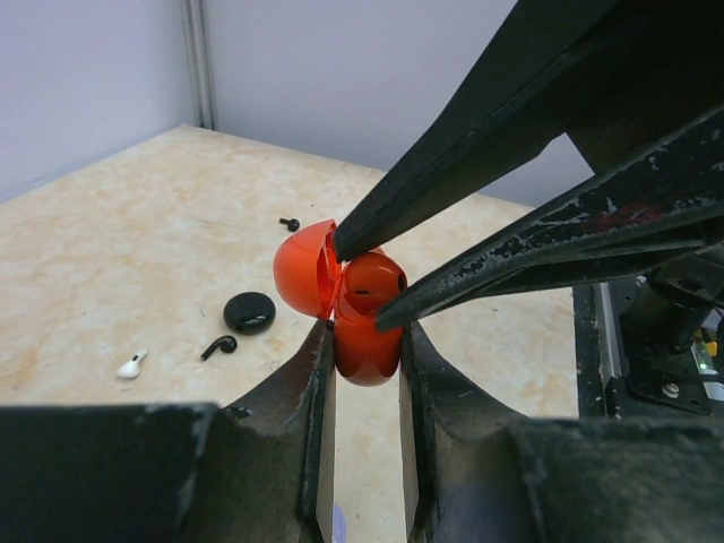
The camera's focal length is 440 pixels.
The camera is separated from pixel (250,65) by 784 mm.
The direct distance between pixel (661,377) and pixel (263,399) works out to 455 mm.
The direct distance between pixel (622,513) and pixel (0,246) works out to 623 mm.
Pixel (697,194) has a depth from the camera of 68 mm.
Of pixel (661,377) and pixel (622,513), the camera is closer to pixel (622,513).
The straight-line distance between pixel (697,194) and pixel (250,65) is 842 mm.
